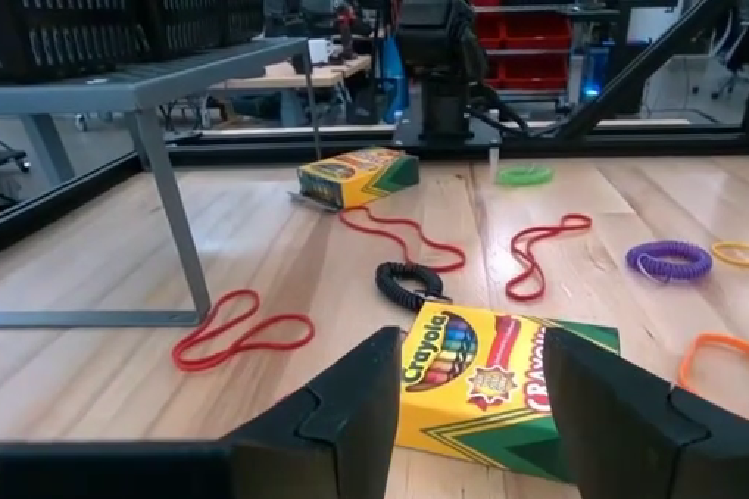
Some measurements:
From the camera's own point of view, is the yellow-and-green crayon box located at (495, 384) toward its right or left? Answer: right
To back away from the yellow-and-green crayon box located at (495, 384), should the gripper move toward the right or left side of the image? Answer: left
